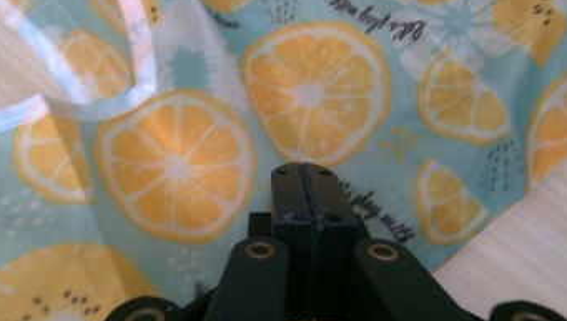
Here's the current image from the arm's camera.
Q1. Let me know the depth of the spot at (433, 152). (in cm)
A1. 12.7 centimetres

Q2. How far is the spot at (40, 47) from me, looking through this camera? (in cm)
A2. 11.5 centimetres

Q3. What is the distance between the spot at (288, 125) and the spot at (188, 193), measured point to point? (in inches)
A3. 1.6 inches

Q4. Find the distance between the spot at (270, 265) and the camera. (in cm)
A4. 6.8 centimetres

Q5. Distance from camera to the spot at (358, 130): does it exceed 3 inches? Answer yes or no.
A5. Yes

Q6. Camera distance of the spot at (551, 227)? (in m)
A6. 0.145 metres

